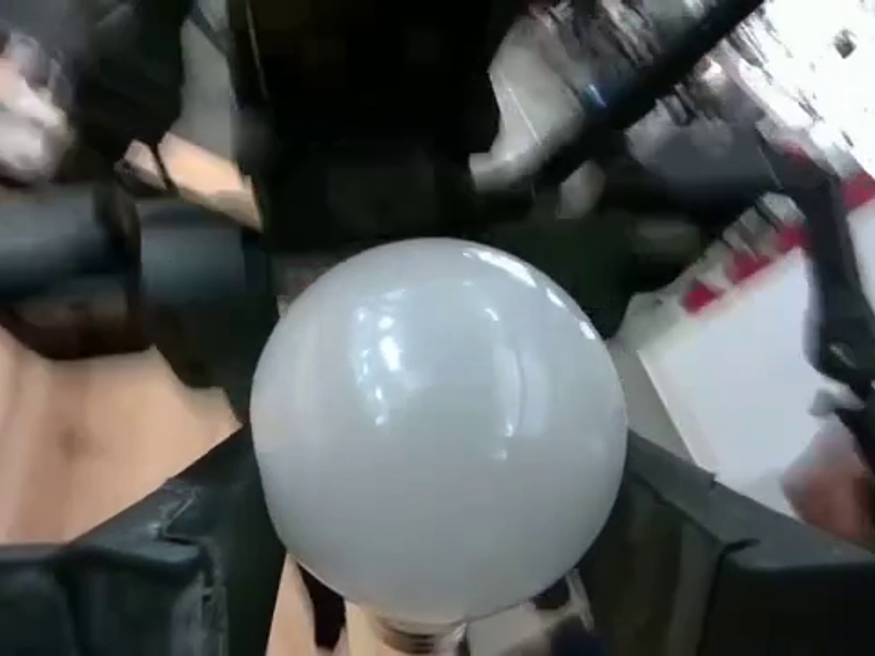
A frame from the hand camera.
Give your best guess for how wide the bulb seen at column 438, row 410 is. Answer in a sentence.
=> To fit around the bulb seen at column 438, row 410, the fingers should spread 0.050 metres.
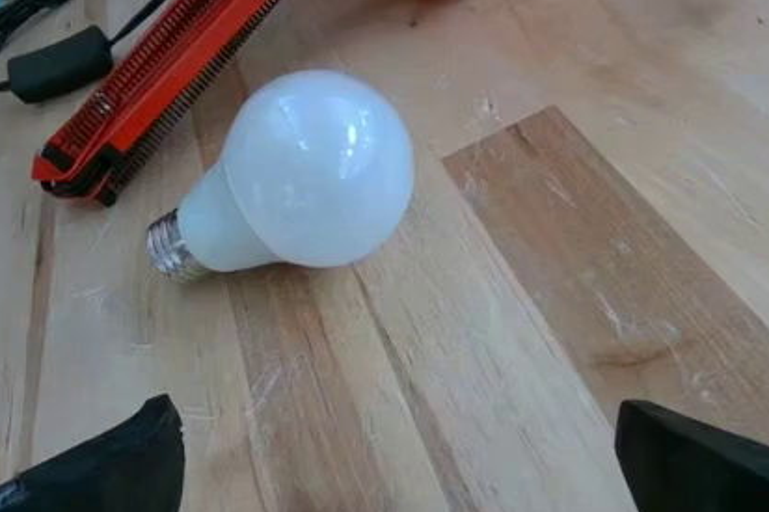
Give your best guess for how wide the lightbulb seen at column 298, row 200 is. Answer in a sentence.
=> To fit around the lightbulb seen at column 298, row 200, the fingers should spread 0.051 metres.
